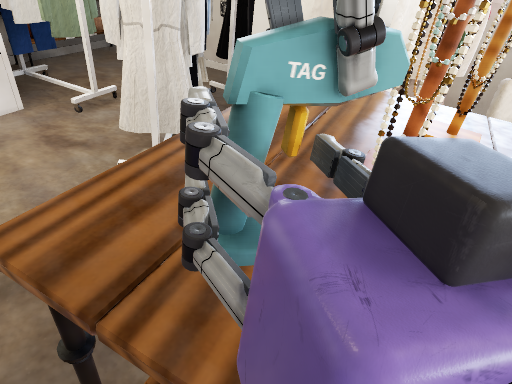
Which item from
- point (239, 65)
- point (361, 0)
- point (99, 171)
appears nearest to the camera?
point (361, 0)

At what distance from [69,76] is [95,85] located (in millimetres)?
1014

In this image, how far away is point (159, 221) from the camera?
0.412m

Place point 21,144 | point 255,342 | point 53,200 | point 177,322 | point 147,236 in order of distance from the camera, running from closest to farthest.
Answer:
point 255,342, point 177,322, point 147,236, point 53,200, point 21,144

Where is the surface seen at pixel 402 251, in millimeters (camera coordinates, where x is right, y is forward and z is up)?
(35, 78, -14)

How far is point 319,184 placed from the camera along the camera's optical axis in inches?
20.70

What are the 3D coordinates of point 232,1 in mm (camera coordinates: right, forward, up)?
(-237, 3290, 1924)

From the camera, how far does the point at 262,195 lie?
0.108 metres

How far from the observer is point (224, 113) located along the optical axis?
0.718 m

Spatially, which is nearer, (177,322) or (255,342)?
(255,342)

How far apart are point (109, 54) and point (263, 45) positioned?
17.892ft

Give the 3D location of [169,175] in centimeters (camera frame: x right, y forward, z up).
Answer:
(-13.2, 49.8, 2.5)

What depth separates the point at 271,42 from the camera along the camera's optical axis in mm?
179

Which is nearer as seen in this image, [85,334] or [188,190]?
[188,190]

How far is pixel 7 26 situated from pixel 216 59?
2.479 meters

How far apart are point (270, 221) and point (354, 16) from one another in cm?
13.6

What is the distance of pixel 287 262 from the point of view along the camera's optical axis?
0.249 feet

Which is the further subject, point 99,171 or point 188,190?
point 99,171

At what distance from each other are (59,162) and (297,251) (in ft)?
9.005

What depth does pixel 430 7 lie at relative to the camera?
0.964ft

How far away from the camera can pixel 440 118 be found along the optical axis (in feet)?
2.809

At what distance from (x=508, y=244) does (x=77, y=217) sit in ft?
1.416

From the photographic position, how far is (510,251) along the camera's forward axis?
0.066 m
